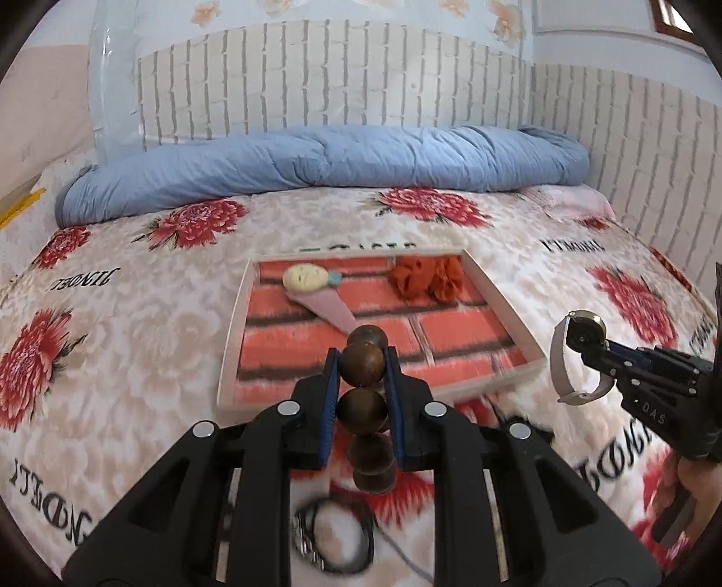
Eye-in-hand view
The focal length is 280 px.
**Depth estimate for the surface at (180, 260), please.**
Maybe 42.2cm.

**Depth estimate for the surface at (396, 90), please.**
Maybe 93.9cm.

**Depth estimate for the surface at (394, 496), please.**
Maybe 17.2cm.

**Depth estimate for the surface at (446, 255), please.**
Maybe 42.8cm.

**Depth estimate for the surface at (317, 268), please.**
Maybe 34.4cm.

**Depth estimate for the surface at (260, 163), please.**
Maybe 65.2cm.

